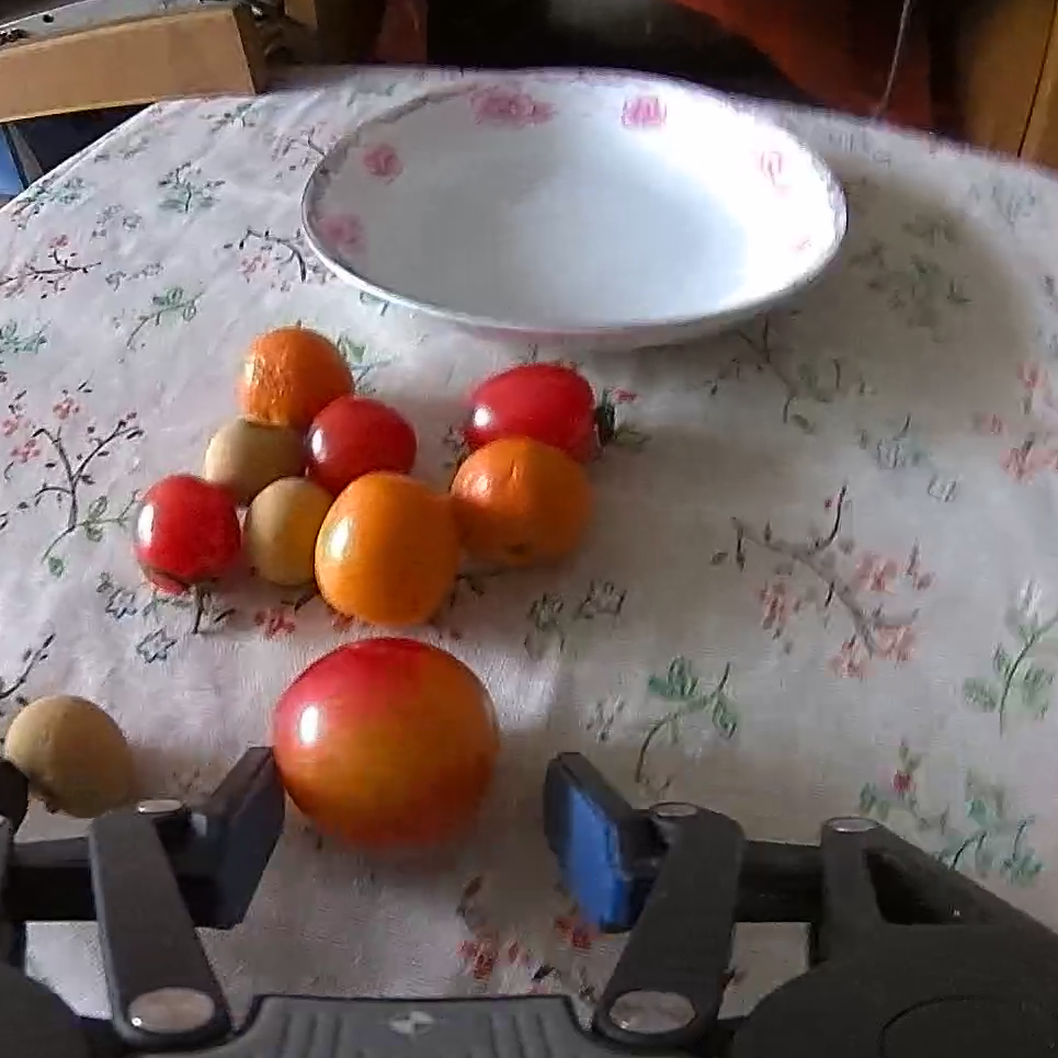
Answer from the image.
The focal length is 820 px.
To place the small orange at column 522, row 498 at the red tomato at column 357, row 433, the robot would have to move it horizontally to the left in the image.
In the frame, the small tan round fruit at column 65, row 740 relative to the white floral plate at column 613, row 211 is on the left.
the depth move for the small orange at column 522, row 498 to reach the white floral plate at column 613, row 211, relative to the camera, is farther
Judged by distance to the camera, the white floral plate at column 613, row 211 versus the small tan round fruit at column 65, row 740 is farther.
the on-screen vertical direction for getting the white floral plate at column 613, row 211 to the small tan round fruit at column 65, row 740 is down
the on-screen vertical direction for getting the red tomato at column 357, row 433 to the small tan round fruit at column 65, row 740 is down
